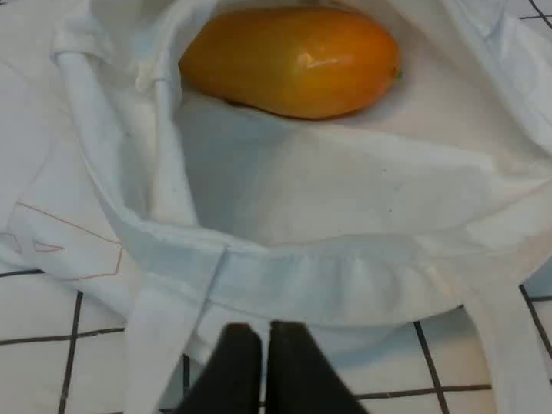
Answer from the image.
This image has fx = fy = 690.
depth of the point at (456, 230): 32.6 centimeters
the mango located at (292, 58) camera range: 36.7 centimeters
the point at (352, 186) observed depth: 35.8 centimeters
